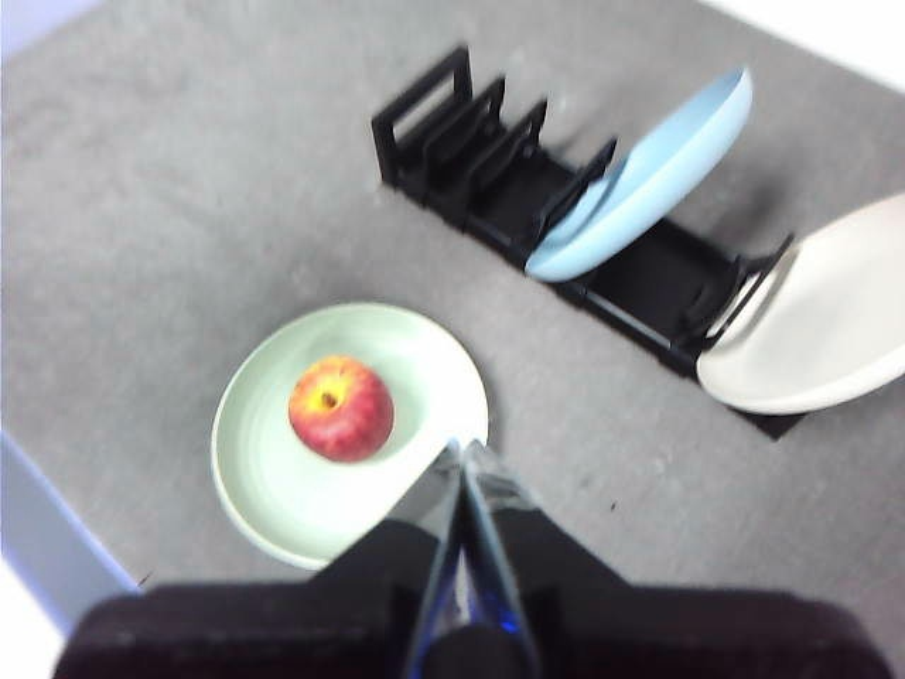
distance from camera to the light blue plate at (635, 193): 14.9 inches.
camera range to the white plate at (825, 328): 16.9 inches.
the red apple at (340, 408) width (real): 2.8 inches.
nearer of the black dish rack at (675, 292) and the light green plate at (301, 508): The light green plate.
